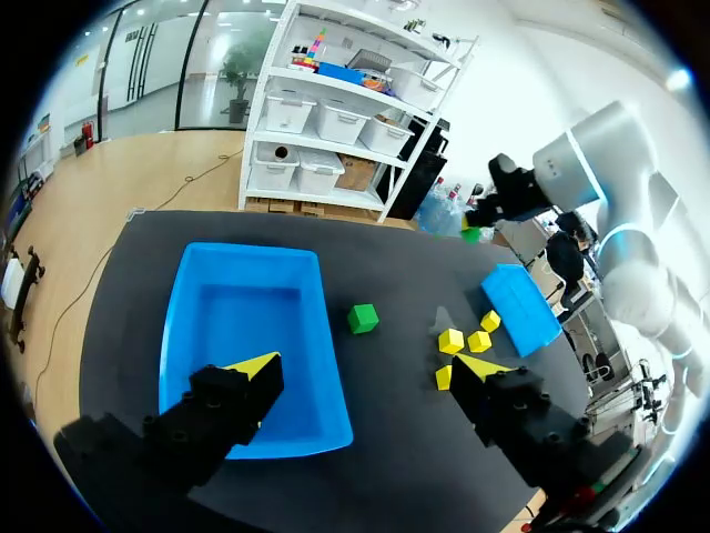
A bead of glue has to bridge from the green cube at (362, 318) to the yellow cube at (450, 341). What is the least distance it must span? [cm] 11.6 cm
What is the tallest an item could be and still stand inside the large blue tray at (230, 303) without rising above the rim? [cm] 7.0 cm
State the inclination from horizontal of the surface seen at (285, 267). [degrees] 86°
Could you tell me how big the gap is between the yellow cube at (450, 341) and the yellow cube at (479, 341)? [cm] 4.3 cm
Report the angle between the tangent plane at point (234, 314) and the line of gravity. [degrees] 89°
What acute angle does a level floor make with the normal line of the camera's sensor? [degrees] 43°
